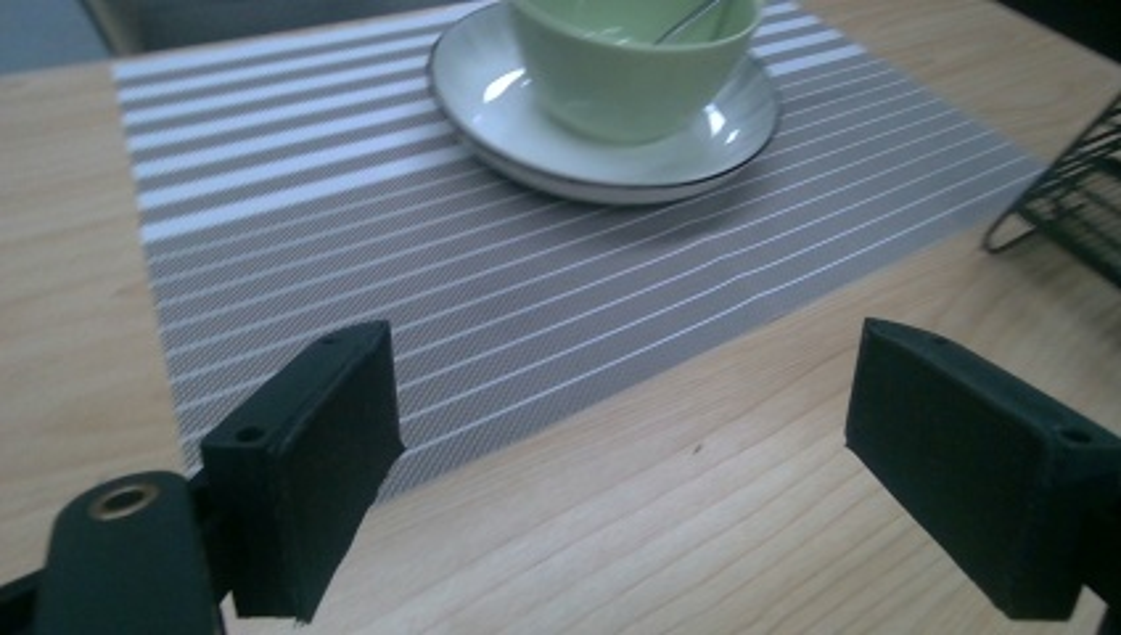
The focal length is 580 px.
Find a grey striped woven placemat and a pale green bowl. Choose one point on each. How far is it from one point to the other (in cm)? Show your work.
Grey striped woven placemat: pixel (329, 220), depth ≈ 25.8 cm
Pale green bowl: pixel (625, 85), depth ≈ 24.6 cm
Difference in the image plane ≈ 14.4 cm
Depth difference = 25.8 - 24.6 = 1.2 cm
Distance = sqrt(difference in the image plane^2 + depth difference^2) = sqrt(14.4^2 + 1.2^2) = 14.4 cm
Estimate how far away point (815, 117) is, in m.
0.342
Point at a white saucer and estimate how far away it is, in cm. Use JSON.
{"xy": [664, 170], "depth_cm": 28.8}
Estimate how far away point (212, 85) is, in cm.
31.2
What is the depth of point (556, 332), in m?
0.232
